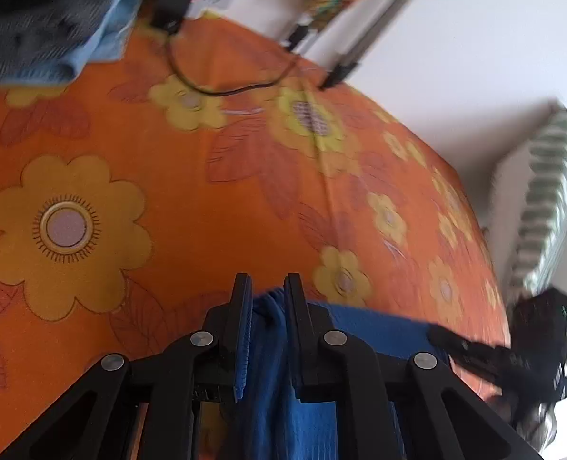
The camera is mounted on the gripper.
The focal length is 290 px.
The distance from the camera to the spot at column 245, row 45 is 336 mm.
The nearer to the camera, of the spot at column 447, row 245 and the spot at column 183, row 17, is the spot at column 183, row 17.
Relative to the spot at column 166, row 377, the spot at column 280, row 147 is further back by 211 mm.
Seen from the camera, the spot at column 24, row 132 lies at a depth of 129 mm.
